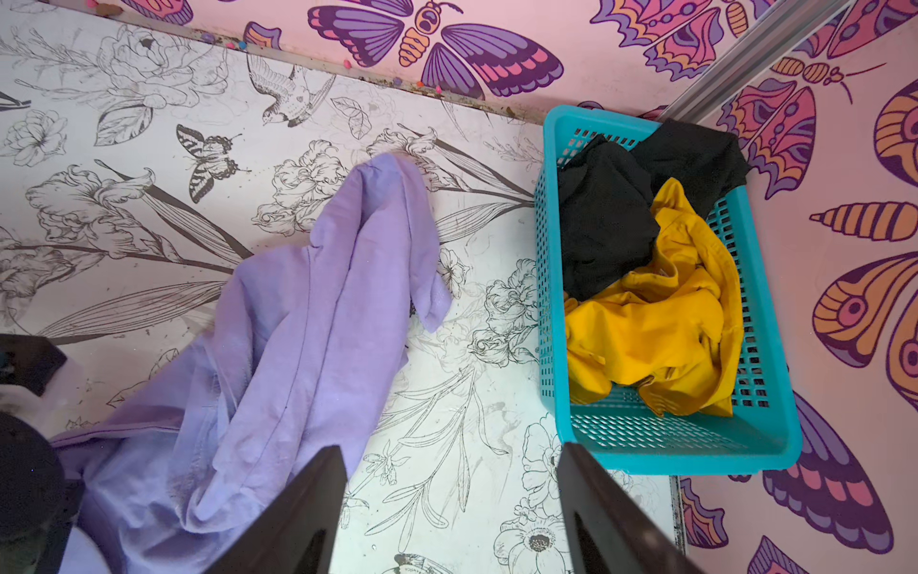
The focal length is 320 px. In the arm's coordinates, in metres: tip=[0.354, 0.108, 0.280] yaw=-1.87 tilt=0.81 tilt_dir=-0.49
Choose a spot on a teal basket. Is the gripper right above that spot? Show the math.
Teal basket: at (765, 307)
Spot straight below the gripper: (402, 415)
Gap right in the picture: about 0.380 m
Gap up in the picture: about 0.108 m
Picture right, in the arm's axes = (cos(yaw), sin(yaw)) = (cos(-1.87), sin(-1.87)) = (-0.295, -0.956)
Picture up, in the arm's axes = (-sin(yaw), cos(yaw)) = (0.956, -0.295)
Move = gap right * picture right + gap up * picture up = 0.380 * (-0.295, -0.956) + 0.108 * (0.956, -0.295) = (-0.009, -0.395) m
Goal = tip + move = (0.354, 0.108) + (-0.009, -0.395) = (0.345, -0.287) m
Distance to move = sqrt((-0.009)^2 + (-0.395)^2) = 0.395 m
Lined up (within 0.02 m)? 0.395 >= 0.02, so no
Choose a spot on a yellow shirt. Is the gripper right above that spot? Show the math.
Yellow shirt: at (660, 323)
Spot straight below the gripper: (402, 415)
Gap right in the picture: about 0.238 m
Gap up in the picture: about 0.084 m
Picture right, in the arm's axes = (cos(yaw), sin(yaw)) = (cos(-1.87), sin(-1.87)) = (-0.295, -0.956)
Picture up, in the arm's axes = (-sin(yaw), cos(yaw)) = (0.956, -0.295)
Move = gap right * picture right + gap up * picture up = 0.238 * (-0.295, -0.956) + 0.084 * (0.956, -0.295) = (0.010, -0.252) m
Goal = tip + move = (0.354, 0.108) + (0.010, -0.252) = (0.364, -0.144) m
Distance to move = sqrt(0.010^2 + (-0.252)^2) = 0.252 m
Lined up (within 0.02 m)? 0.252 >= 0.02, so no
